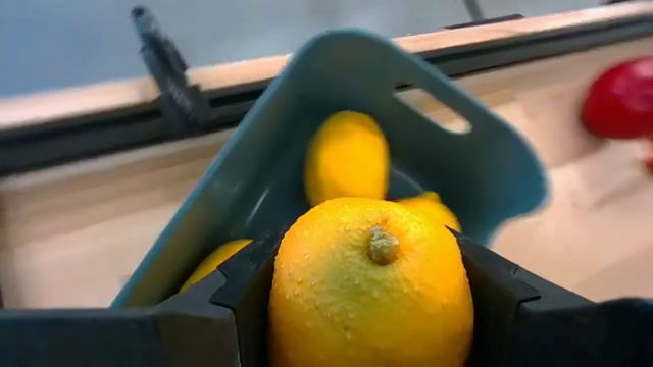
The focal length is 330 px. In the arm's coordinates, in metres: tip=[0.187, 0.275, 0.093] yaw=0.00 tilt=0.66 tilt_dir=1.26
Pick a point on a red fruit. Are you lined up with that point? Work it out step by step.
Red fruit: pixel (617, 105)
Going straight down, the gripper lands at: (359, 243)
Offset right in the picture ~ 0.248 m
Offset up in the picture ~ 0.122 m
Picture right, in the arm's axes = (cos(yaw), sin(yaw)) = (cos(0.00), sin(0.00)) = (1.000, 0.000)
Picture up, in the arm's axes = (-sin(yaw), cos(yaw)) = (0.000, 1.000)
Move = offset right * picture right + offset up * picture up = 0.248 * (1.000, 0.000) + 0.122 * (0.000, 1.000) = (0.248, 0.122) m
Goal = tip + move = (0.187, 0.275) + (0.248, 0.122) = (0.435, 0.397) m
Distance to move = sqrt(0.248**2 + 0.122**2) = 0.276 m
Lined up (within 0.02 m)? 0.276 >= 0.02, so no
